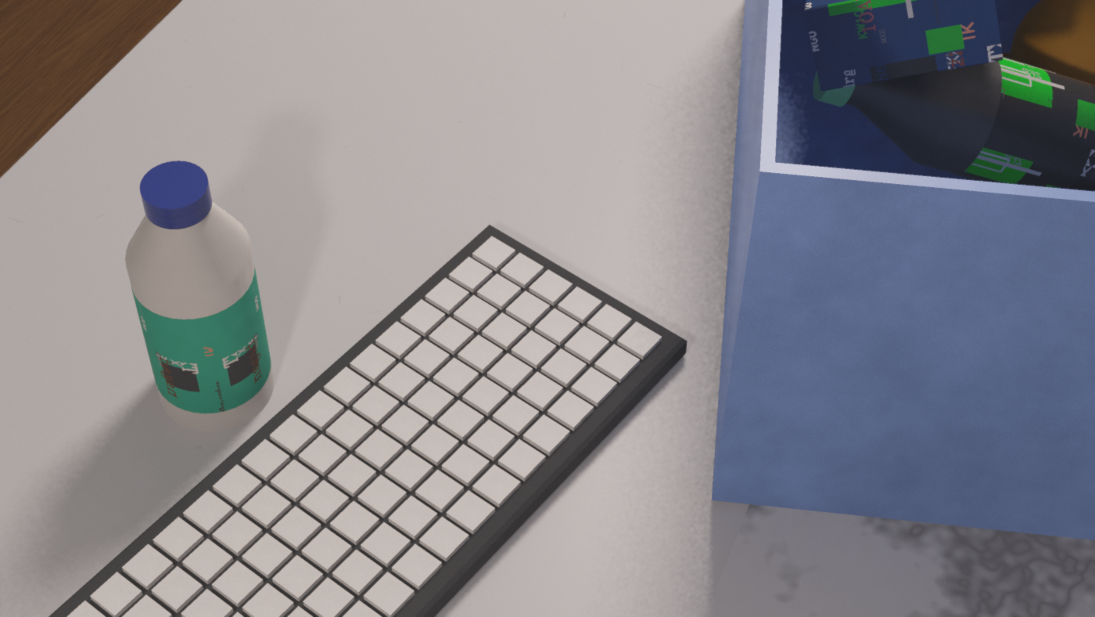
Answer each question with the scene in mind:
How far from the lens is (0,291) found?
911 mm

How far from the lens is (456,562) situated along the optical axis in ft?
2.588

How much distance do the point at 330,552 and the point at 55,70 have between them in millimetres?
1313

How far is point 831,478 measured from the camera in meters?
0.803

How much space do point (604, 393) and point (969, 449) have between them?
0.179 metres

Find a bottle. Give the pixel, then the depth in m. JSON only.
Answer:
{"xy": [986, 122], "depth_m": 0.874}

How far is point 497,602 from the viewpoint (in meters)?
0.791

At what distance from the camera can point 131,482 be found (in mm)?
832

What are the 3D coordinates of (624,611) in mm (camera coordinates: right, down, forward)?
(35, 138, 789)

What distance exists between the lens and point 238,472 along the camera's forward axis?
816 mm

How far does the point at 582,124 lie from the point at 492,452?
0.251 meters

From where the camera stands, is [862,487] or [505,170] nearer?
[862,487]

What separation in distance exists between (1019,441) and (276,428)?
0.347m

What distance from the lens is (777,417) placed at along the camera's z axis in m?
0.774

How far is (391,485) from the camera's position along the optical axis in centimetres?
81.3

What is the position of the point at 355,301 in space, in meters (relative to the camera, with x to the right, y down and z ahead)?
(-0.101, -0.004, 0.910)

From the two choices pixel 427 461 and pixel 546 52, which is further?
pixel 546 52

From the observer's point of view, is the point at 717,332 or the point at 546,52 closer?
the point at 717,332
